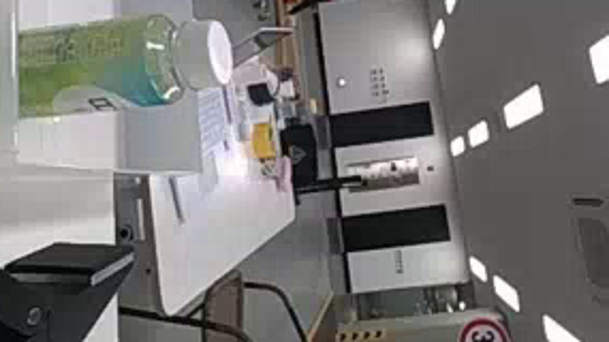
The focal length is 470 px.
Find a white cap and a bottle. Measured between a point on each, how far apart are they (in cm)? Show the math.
White cap: at (204, 58), depth ≈ 27.8 cm
Bottle: at (122, 63), depth ≈ 26.5 cm
Offset across the image ≈ 4.3 cm
Depth offset = 27.8 - 26.5 = 1.3 cm
Straight-line distance = √(offset across the image² + depth offset²) = √(4.3² + 1.3²) = 4.5 cm
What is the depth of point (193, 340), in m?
2.543
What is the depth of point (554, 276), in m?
4.573
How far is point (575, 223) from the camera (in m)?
3.945
